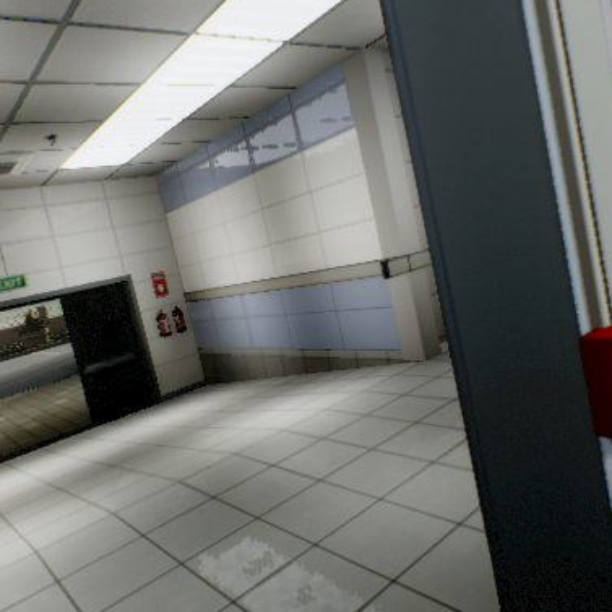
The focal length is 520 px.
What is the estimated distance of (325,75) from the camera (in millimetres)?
5748

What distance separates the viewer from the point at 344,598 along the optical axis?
2183mm

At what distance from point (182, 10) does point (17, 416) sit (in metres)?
9.40

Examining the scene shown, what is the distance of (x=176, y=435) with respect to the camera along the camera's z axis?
5.50m

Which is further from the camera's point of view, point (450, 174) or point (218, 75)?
point (218, 75)

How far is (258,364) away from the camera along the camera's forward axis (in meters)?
8.06

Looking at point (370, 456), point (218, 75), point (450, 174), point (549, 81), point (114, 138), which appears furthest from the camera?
point (114, 138)

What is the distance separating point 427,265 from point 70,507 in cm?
412

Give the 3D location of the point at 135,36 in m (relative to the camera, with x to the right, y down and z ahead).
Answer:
(-1.30, -2.04, 3.84)

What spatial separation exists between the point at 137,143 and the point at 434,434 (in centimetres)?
533

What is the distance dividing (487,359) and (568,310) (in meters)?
0.16

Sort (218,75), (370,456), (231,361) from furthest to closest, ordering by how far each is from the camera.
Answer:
(231,361), (218,75), (370,456)

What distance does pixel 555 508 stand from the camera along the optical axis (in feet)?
2.81

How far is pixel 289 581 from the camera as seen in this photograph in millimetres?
2358

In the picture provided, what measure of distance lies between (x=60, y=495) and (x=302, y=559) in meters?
2.79

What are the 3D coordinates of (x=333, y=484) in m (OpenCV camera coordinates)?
(0.16, 1.10, 3.22)

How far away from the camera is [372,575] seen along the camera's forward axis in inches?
90.4

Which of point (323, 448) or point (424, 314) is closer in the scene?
point (323, 448)

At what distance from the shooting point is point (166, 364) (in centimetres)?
903

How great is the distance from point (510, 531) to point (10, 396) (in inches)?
572

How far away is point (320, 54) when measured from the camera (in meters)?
5.17

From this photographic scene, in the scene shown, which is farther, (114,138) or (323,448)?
(114,138)

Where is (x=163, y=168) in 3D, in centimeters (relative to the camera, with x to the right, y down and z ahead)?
(-242, -232, 857)
